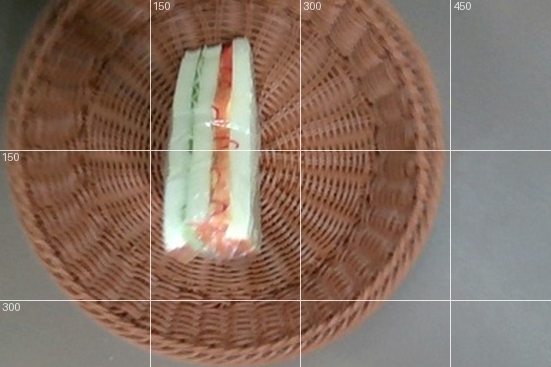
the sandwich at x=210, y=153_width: 5.5 centimetres
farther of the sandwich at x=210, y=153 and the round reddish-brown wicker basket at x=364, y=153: The round reddish-brown wicker basket
